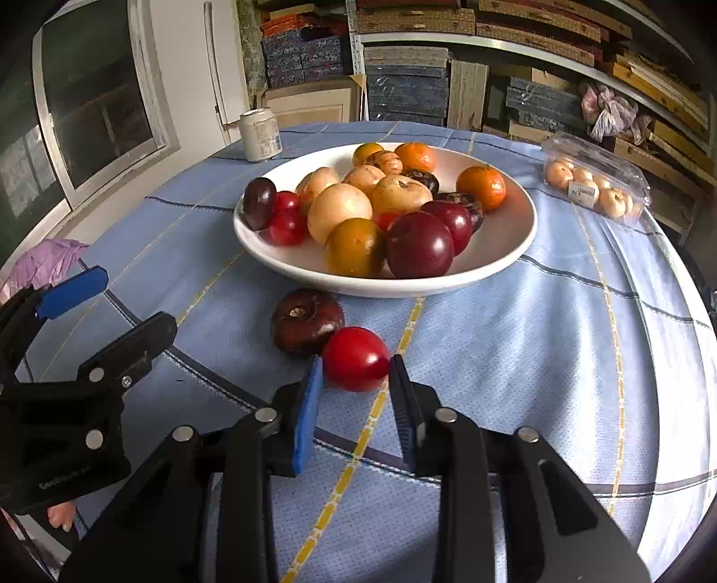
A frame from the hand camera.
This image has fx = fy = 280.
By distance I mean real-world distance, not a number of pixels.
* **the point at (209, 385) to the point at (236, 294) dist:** 73mm
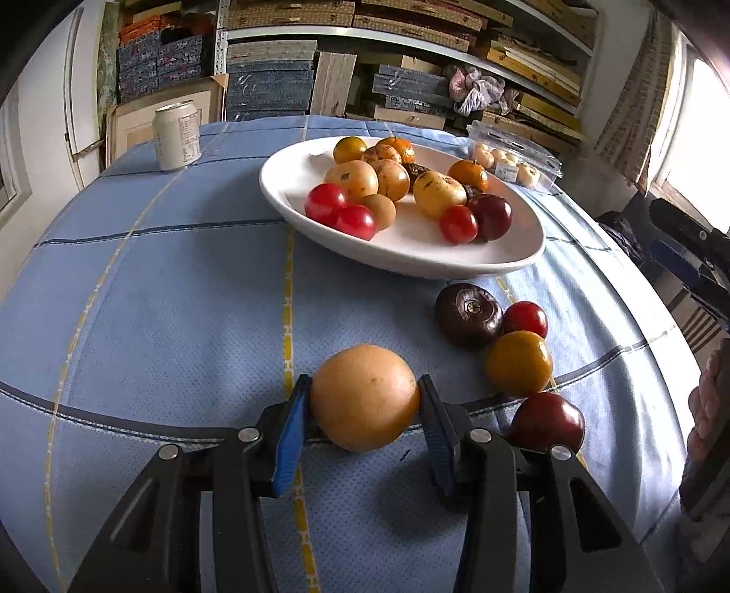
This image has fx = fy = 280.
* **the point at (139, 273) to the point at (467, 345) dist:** 227mm
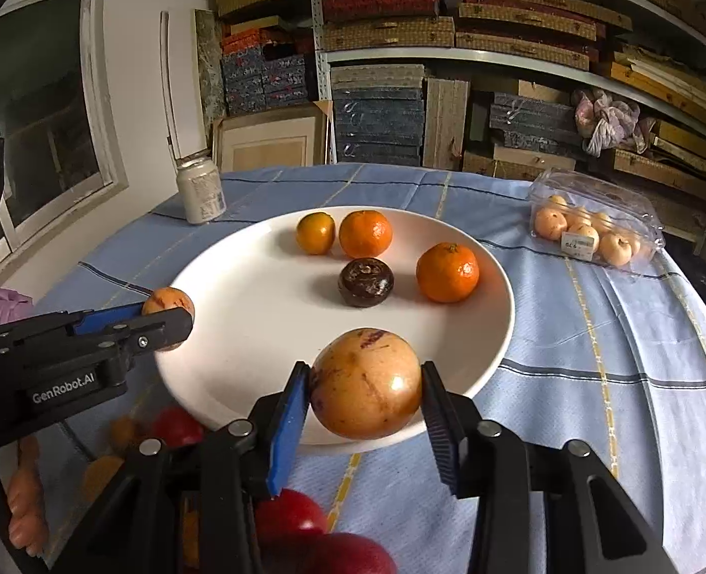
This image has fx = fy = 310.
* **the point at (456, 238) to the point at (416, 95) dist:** 1080mm
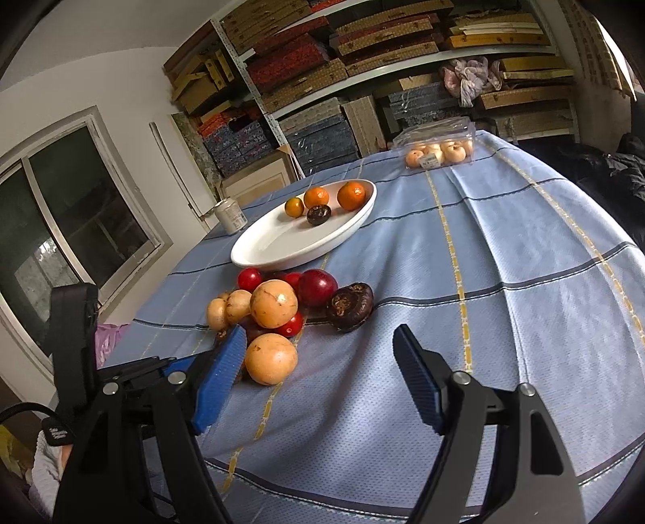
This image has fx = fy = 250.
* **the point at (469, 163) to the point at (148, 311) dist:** 735mm
